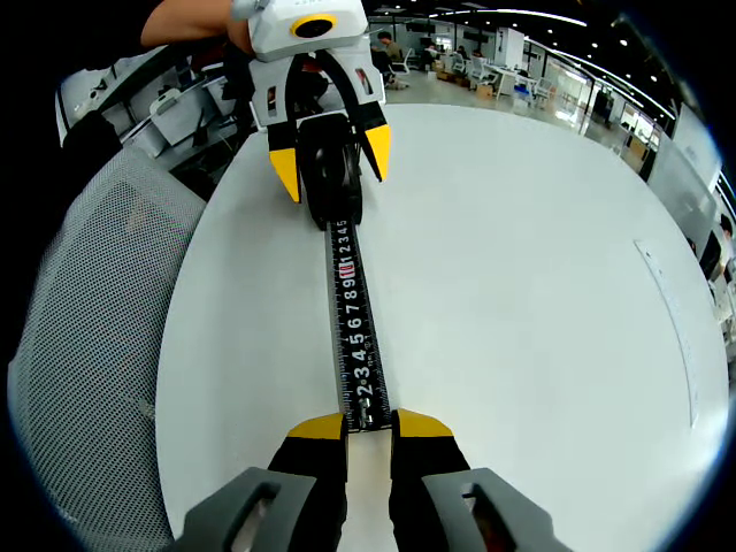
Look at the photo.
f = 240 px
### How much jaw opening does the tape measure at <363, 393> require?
24 millimeters

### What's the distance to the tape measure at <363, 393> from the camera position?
120 millimeters

